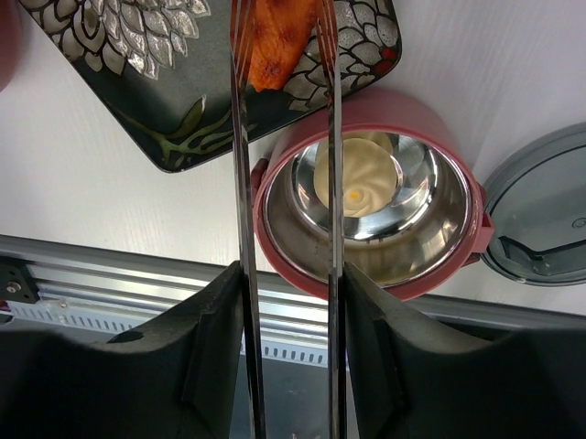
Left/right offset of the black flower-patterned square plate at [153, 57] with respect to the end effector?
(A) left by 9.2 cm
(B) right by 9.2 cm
(A)
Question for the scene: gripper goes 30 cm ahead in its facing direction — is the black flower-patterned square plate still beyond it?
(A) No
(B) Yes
(A)
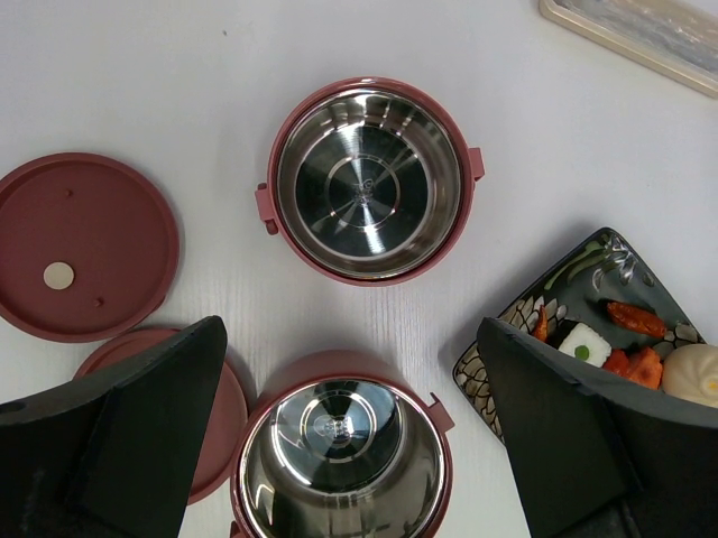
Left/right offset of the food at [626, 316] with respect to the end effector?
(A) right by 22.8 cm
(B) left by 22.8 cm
(A)
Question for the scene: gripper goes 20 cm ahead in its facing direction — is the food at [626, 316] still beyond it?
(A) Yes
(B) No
(B)
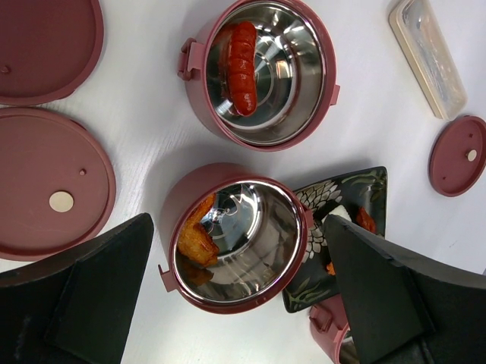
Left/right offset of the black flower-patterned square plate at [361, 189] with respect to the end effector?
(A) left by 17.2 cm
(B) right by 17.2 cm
(B)
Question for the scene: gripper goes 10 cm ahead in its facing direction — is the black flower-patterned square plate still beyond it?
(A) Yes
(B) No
(A)
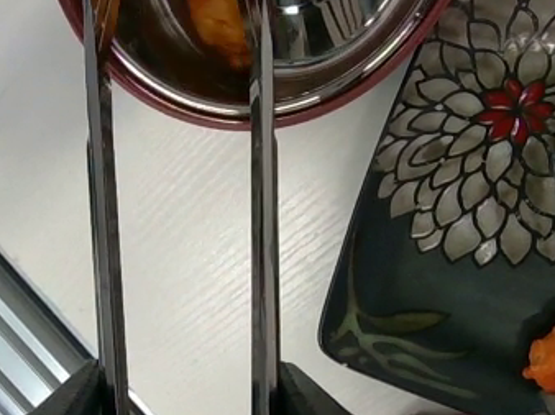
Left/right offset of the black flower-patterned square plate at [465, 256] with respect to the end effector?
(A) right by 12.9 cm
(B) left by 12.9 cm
(A)
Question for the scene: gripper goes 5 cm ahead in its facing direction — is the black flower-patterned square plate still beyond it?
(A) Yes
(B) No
(A)
